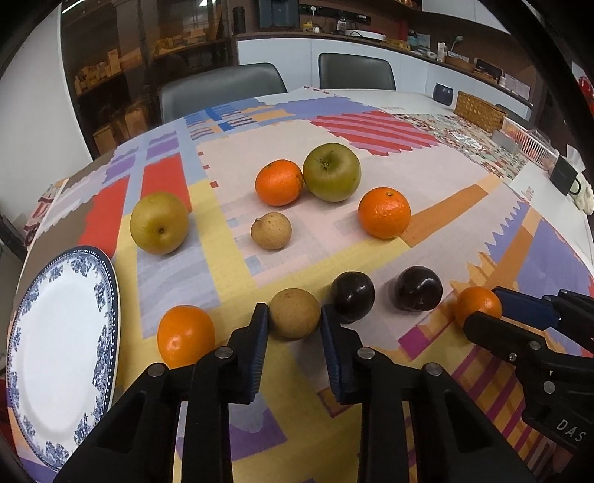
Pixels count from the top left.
Grasp planning: width of the green apple @ column 330, row 168? Use a full sentence.
A grasp on the green apple @ column 330, row 168 requires a jaw opening of about 4.7 centimeters.
Is the round tan fruit @ column 159, row 217 nearer the camera than the green apple @ column 330, row 168, or is it the reverse? Use a full sentence.
When the round tan fruit @ column 159, row 217 and the green apple @ column 330, row 168 are compared by distance to the camera, the closer is the round tan fruit.
How far is the green apple @ column 330, row 168 to the round tan fruit @ column 159, row 217? Use a full sentence.
The distance from the green apple @ column 330, row 168 to the round tan fruit @ column 159, row 217 is 13.0 centimeters.
